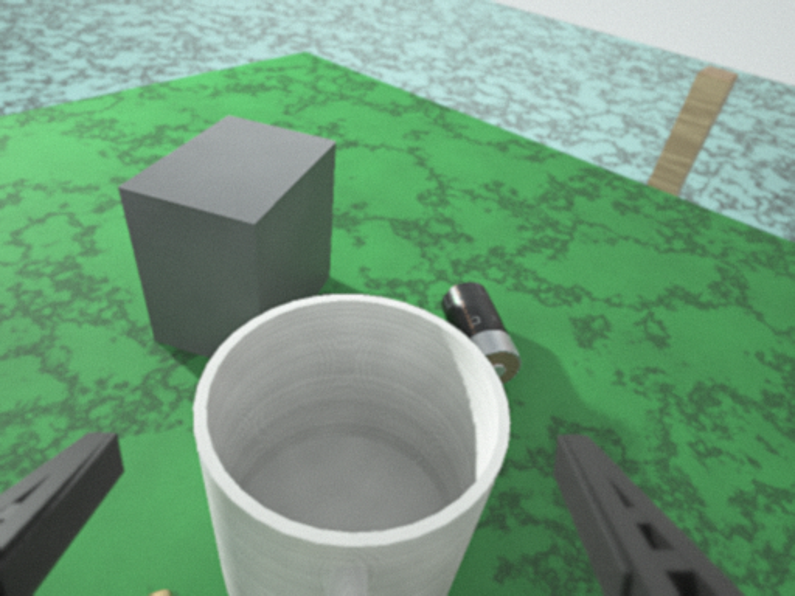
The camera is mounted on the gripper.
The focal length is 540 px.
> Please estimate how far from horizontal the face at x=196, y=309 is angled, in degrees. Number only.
90
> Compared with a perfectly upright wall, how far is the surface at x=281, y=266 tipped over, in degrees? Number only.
0
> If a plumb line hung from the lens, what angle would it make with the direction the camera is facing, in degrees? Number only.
50
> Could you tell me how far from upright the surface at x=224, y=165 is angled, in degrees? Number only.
90
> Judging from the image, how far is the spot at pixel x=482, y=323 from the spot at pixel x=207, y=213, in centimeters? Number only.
13.1
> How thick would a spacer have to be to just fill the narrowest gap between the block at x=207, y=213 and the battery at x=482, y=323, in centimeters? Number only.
6.7
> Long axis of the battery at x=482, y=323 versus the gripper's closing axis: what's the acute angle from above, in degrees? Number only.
79
